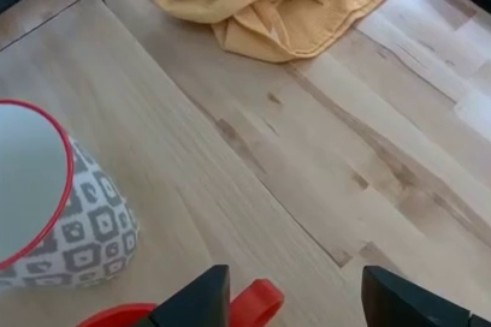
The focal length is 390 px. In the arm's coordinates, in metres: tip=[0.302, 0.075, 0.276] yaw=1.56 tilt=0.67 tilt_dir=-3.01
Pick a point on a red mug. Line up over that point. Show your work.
Red mug: pixel (255, 305)
Going straight down, the gripper lands at: (311, 314)
Offset right in the picture: about -0.024 m
Offset up in the picture: about -0.001 m
Picture right, in the arm's axes = (cos(yaw), sin(yaw)) = (cos(1.56), sin(1.56)) = (0.011, 1.000)
Picture up, in the arm's axes = (-sin(yaw), cos(yaw)) = (-1.000, 0.011)
Move = offset right * picture right + offset up * picture up = -0.024 * (0.011, 1.000) + (-0.001) * (-1.000, 0.011) = (0.001, -0.024) m
Target = tip + move = (0.302, 0.075) + (0.001, -0.024) = (0.303, 0.051) m
Length of the move = sqrt(0.001^2 + (-0.024)^2) = 0.024 m
Already lined up (within 0.02 m)? 0.024 >= 0.02, so no
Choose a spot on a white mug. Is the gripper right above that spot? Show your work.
White mug: pixel (10, 216)
Going straight down, the gripper lands at: (311, 314)
Offset right in the picture: about -0.135 m
Offset up in the picture: about 0.037 m
Picture right, in the arm's axes = (cos(yaw), sin(yaw)) = (cos(1.56), sin(1.56)) = (0.011, 1.000)
Picture up, in the arm's axes = (-sin(yaw), cos(yaw)) = (-1.000, 0.011)
Move = offset right * picture right + offset up * picture up = -0.135 * (0.011, 1.000) + 0.037 * (-1.000, 0.011) = (-0.038, -0.135) m
Target = tip + move = (0.302, 0.075) + (-0.038, -0.135) = (0.264, -0.060) m
Length of the move = sqrt((-0.038)^2 + (-0.135)^2) = 0.140 m
Lined up (within 0.02 m)? 0.140 >= 0.02, so no
